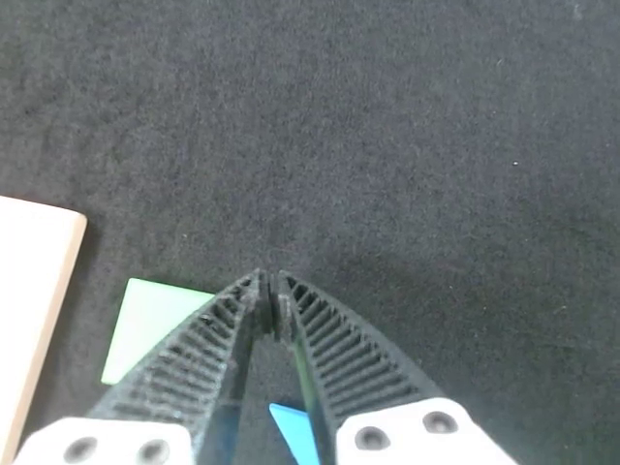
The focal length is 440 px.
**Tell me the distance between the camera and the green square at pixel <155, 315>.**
approx. 152 mm

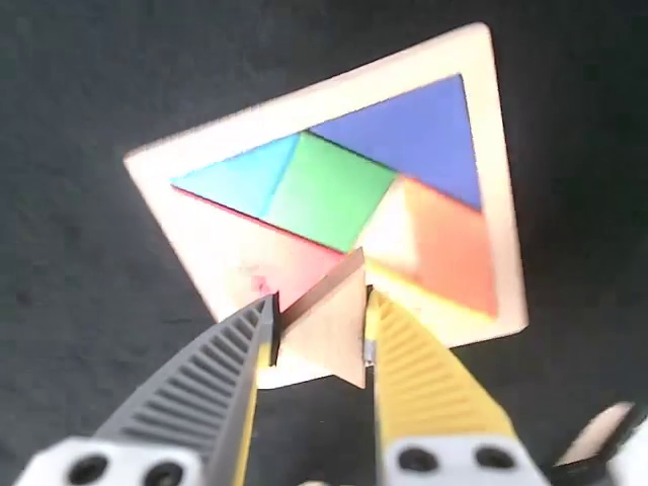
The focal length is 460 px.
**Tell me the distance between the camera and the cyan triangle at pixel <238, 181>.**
approx. 153 mm

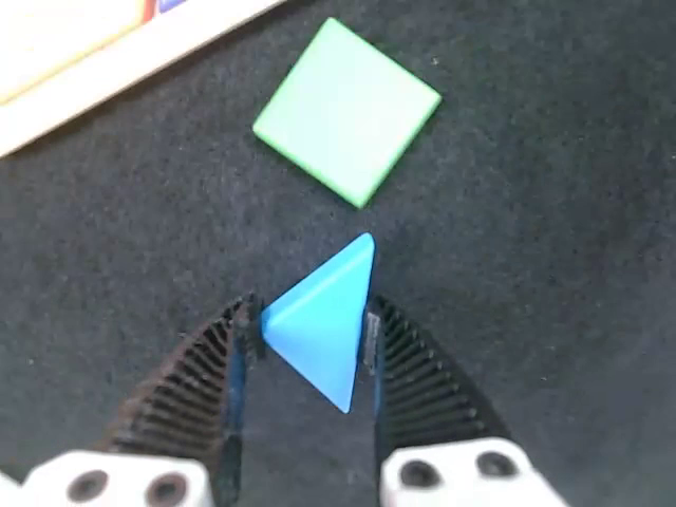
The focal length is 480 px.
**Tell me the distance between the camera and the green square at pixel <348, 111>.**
approx. 146 mm

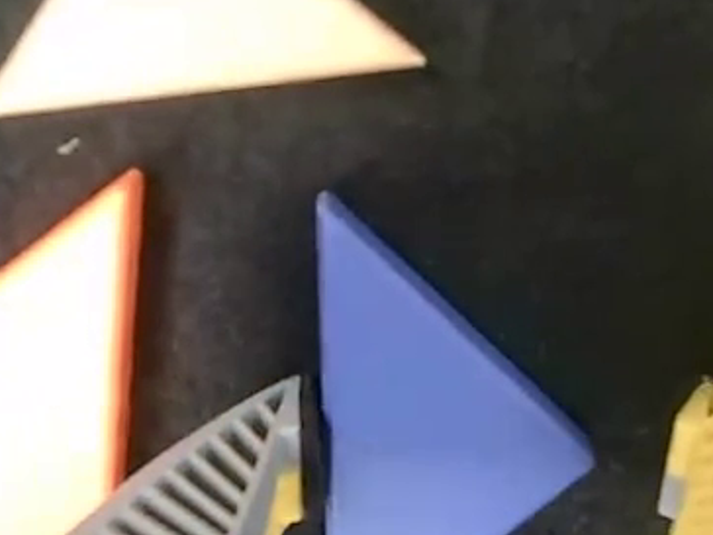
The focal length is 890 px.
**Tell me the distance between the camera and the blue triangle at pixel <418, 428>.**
approx. 113 mm

